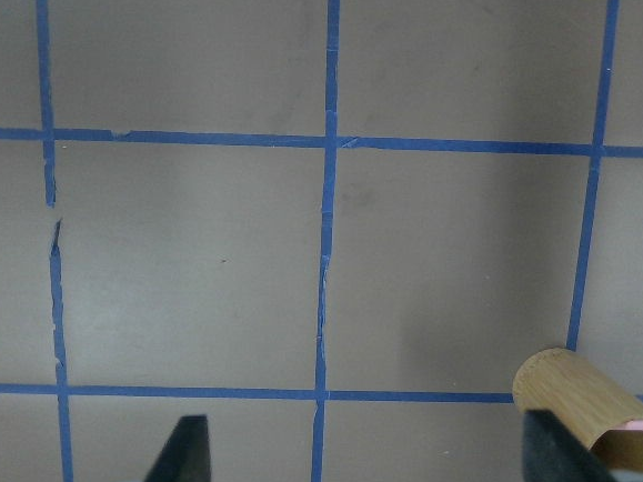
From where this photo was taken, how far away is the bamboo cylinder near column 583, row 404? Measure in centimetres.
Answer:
Approx. 40.2 centimetres.
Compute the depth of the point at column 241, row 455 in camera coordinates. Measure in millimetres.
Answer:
Approx. 511 millimetres.
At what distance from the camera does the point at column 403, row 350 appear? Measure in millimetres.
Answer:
Approx. 493 millimetres.
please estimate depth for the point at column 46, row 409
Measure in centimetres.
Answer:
Approx. 49.8 centimetres.
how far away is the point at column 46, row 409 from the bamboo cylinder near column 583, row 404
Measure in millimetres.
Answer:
Approx. 480 millimetres.
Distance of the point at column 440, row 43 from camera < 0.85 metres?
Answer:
Yes.
